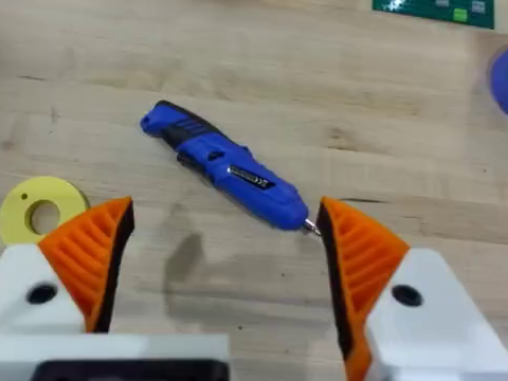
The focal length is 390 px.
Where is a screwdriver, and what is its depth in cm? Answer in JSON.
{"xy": [225, 167], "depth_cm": 40.5}
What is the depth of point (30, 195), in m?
0.411
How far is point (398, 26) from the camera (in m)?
0.501
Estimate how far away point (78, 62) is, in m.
0.464
